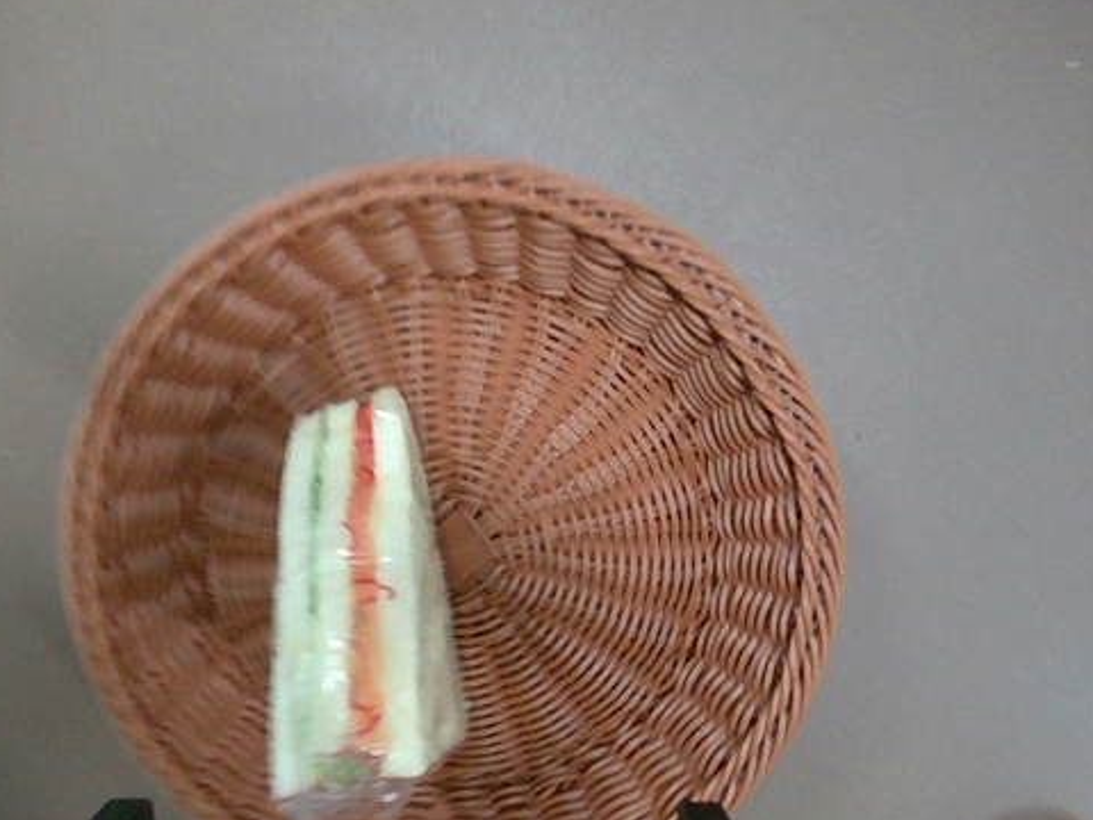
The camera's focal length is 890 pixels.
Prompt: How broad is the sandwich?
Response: roughly 2.5 inches

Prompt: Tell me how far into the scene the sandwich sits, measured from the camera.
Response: I'd say 11.7 inches.

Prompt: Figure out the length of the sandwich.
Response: It measures roughly 6.0 inches.

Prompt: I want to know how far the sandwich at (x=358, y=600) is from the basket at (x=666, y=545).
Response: Somewhere around 5.5 inches.

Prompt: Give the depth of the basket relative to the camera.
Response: Close to 14.6 inches.

